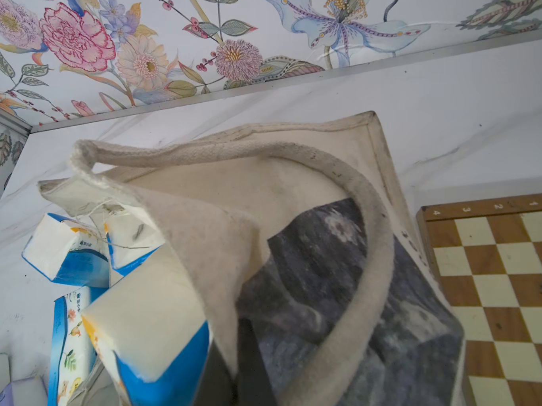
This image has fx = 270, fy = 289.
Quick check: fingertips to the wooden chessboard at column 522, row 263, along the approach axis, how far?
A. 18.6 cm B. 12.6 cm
B. 12.6 cm
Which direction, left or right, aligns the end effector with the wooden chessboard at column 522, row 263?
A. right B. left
A. right
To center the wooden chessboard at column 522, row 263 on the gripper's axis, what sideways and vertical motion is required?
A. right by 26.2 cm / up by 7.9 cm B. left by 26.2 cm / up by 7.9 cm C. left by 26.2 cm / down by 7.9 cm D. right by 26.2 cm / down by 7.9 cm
D. right by 26.2 cm / down by 7.9 cm
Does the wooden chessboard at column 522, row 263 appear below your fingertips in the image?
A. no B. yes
A. no
